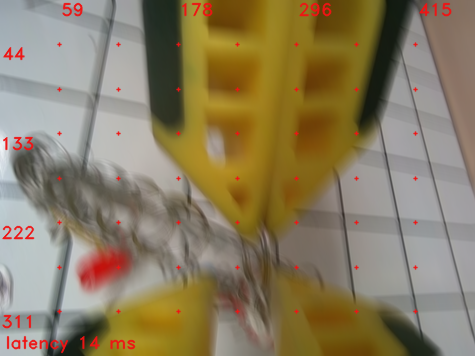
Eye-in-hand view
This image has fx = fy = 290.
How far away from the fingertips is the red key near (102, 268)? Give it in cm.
18.7cm
